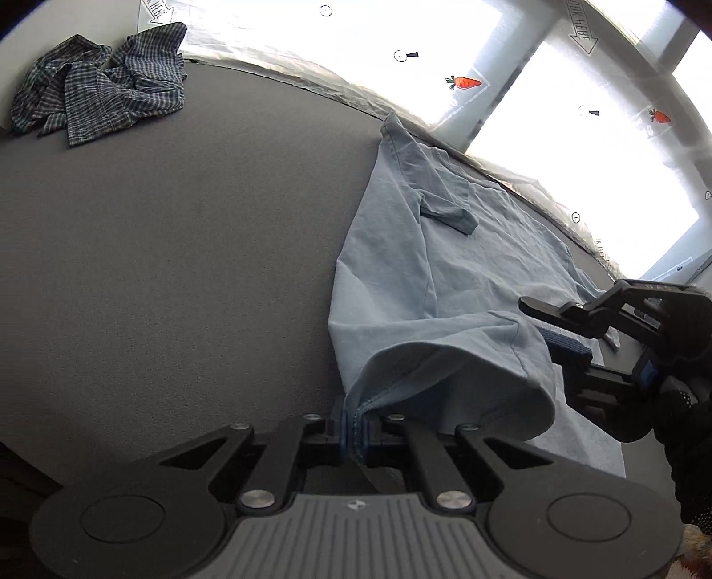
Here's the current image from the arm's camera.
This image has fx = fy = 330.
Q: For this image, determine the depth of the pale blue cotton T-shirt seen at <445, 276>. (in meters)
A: 0.348 meters
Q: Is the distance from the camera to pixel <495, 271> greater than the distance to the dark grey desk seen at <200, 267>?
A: yes
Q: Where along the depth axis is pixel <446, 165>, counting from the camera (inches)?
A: 22.3 inches
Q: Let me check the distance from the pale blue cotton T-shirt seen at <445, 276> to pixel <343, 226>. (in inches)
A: 4.8 inches
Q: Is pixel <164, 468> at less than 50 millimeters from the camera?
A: no
